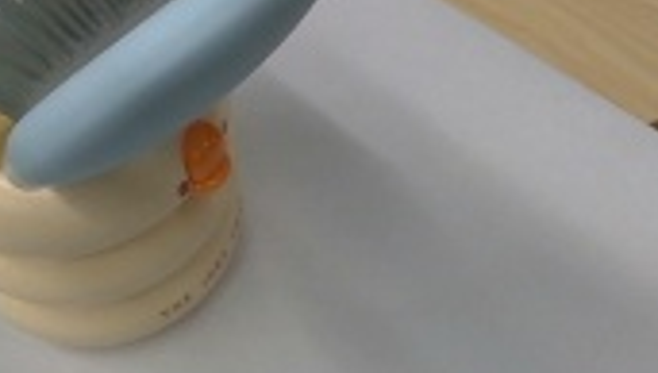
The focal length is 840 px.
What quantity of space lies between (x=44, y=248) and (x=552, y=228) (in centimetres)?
18.4

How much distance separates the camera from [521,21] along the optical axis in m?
0.406

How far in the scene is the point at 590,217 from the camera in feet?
1.068

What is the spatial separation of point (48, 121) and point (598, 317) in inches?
8.84

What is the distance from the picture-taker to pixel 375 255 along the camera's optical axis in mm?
314

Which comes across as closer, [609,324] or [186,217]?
[186,217]

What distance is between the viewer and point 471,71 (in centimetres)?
36.0

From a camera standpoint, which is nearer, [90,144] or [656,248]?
[90,144]

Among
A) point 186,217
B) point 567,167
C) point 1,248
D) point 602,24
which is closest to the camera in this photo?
point 1,248

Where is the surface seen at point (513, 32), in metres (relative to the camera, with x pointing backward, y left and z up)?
(-0.402, -0.084, 0.072)

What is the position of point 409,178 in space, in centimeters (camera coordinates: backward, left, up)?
(-33.1, -2.9, 0.4)

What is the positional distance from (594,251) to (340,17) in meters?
0.142

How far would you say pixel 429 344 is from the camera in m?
0.297

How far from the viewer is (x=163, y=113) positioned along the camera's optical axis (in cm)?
13.4

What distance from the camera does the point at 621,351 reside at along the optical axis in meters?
0.299

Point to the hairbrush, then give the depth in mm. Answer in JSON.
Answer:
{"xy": [167, 36], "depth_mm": 123}

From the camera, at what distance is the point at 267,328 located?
0.298 meters

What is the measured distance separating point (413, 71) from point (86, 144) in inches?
9.47
